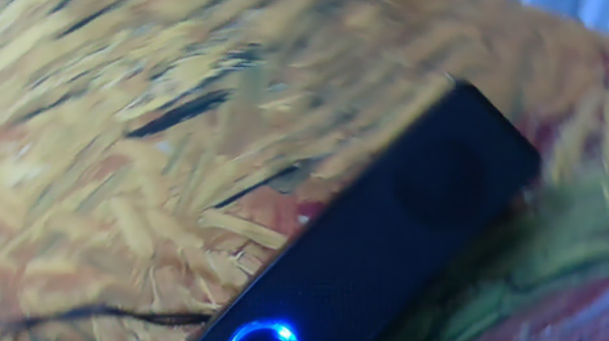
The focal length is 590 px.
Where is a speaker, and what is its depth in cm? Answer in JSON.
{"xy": [338, 285], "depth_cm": 27.0}
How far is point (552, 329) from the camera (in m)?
0.323
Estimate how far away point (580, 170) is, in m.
0.331
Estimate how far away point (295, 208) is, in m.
0.329
